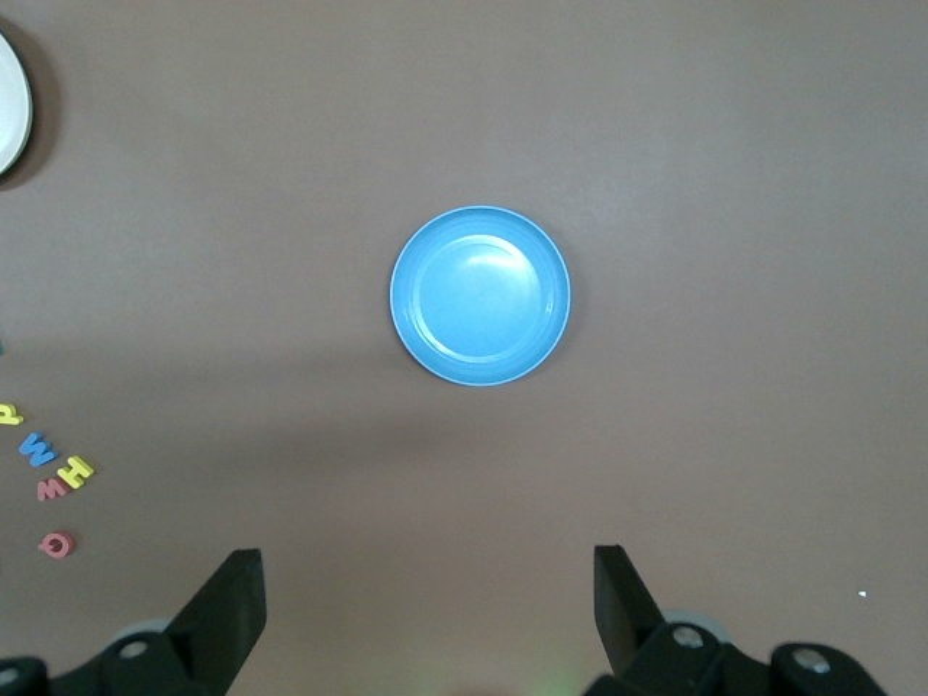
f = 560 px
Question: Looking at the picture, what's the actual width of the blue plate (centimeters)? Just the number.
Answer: 19.8

